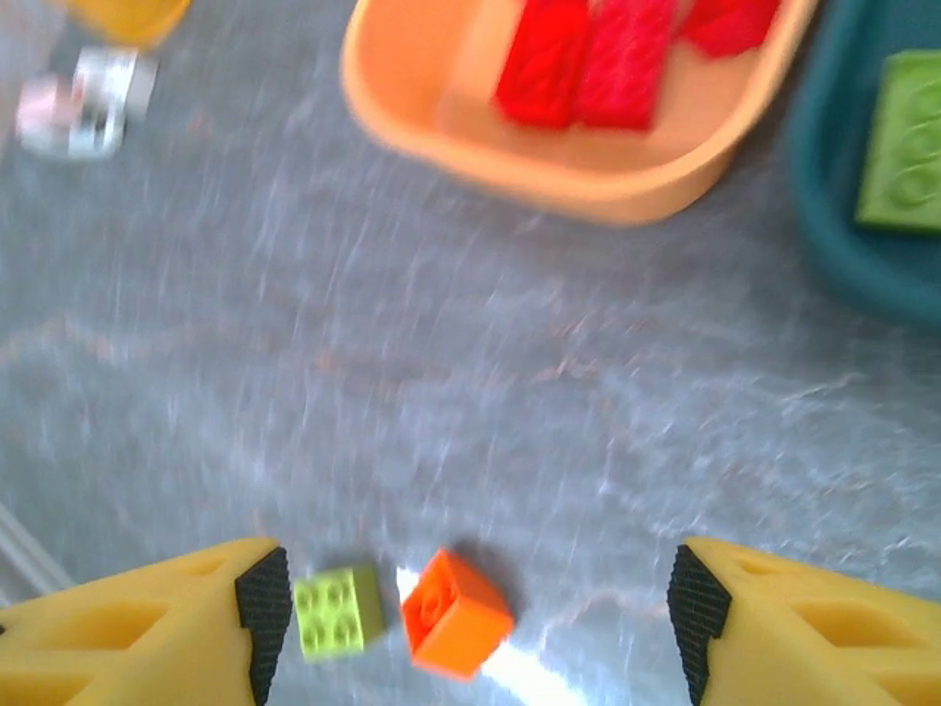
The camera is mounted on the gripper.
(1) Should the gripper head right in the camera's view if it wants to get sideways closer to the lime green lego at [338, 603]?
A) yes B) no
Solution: B
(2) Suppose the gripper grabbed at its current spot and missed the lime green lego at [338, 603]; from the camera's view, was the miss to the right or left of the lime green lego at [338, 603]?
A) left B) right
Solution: B
